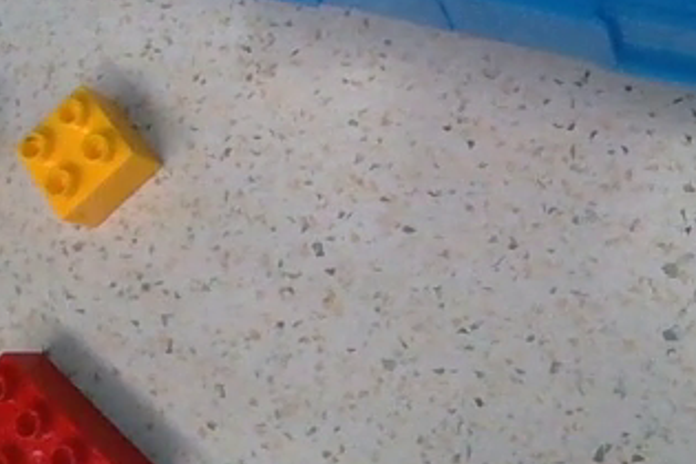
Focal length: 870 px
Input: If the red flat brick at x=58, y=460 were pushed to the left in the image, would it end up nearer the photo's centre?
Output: No.
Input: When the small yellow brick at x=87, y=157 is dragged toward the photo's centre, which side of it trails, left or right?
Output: Left.
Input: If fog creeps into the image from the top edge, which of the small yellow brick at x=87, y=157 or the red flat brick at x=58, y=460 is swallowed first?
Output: The small yellow brick.
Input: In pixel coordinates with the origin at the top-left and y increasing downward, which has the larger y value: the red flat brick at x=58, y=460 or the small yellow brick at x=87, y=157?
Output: The red flat brick.
